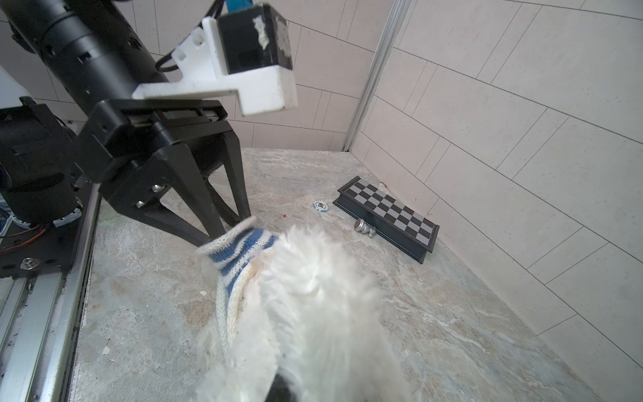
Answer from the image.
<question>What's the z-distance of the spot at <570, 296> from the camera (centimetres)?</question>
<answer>approx. 43.3 cm</answer>
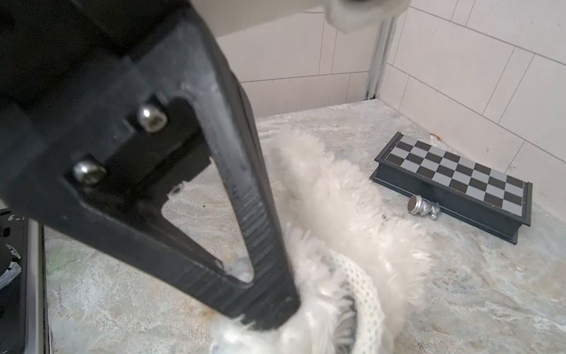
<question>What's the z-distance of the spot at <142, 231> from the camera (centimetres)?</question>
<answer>approx. 9.0 cm</answer>
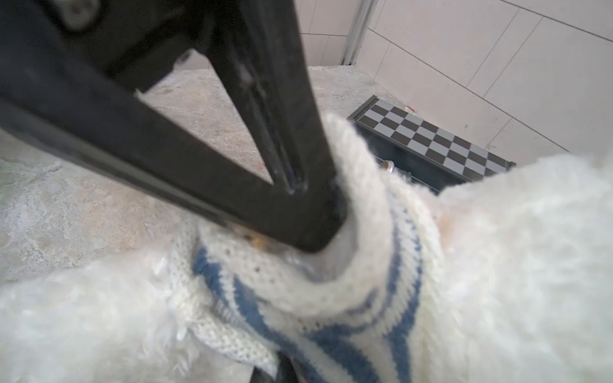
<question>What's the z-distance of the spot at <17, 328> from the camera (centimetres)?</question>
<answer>approx. 7.1 cm</answer>
